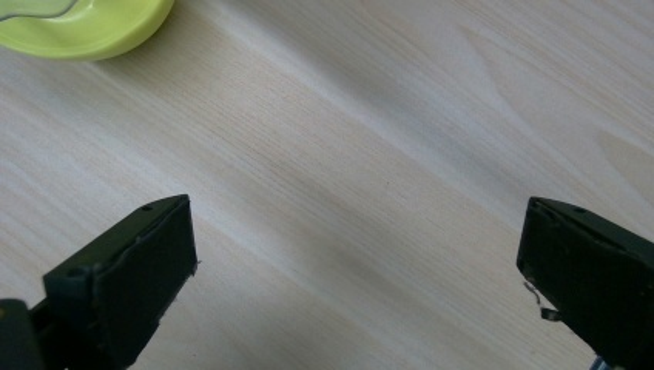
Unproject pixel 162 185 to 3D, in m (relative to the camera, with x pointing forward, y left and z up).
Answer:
(0.159, 0.078, -0.001)

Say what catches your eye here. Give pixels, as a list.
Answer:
- yellow-green dish (85, 28)

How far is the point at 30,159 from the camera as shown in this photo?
0.157 metres

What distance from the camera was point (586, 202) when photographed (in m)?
0.166

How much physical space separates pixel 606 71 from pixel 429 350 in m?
0.166

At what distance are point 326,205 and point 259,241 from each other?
3.6 centimetres

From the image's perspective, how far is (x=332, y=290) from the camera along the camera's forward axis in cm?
15.9

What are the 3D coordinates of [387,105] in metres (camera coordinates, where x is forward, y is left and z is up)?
(0.164, -0.030, 0.039)

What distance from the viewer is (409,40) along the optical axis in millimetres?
166

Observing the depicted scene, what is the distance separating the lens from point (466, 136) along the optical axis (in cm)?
16.5

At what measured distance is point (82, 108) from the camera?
0.159m

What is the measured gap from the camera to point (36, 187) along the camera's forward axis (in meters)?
0.157

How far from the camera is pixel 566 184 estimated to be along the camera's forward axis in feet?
0.544

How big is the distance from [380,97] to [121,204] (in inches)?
5.28

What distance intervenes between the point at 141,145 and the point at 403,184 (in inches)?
5.01
